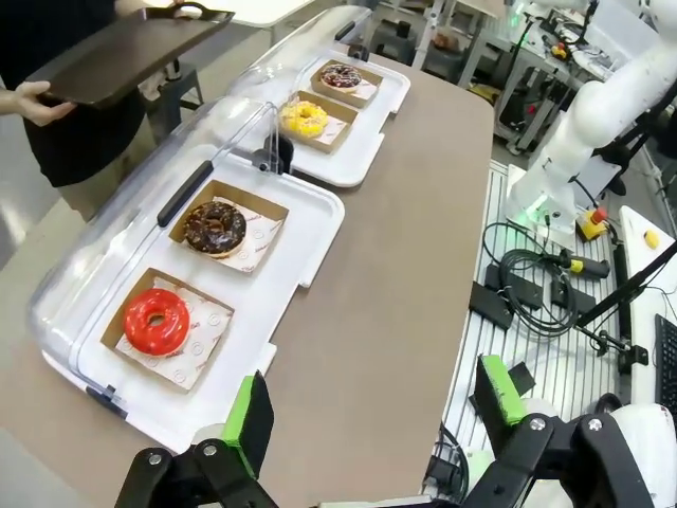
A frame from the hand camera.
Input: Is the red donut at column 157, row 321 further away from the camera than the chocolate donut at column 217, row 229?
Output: No
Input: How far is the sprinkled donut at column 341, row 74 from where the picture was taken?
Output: 32.3 in
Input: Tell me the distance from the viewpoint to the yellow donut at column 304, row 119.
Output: 28.0 in
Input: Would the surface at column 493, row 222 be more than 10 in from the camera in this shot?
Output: Yes
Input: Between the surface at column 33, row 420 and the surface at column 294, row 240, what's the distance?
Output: 19.0 in
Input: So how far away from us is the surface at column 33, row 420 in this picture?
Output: 14.5 in
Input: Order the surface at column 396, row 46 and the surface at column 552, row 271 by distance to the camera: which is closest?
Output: The surface at column 552, row 271
